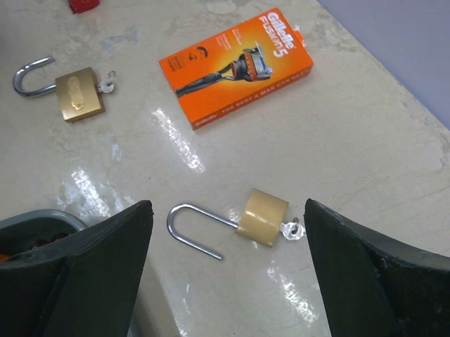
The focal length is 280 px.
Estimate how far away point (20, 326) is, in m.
0.06
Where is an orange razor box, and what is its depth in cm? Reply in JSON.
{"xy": [246, 62], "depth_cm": 35.3}
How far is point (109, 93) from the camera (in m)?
0.37
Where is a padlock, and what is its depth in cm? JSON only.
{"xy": [79, 90], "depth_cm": 35.9}
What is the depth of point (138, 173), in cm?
34.8
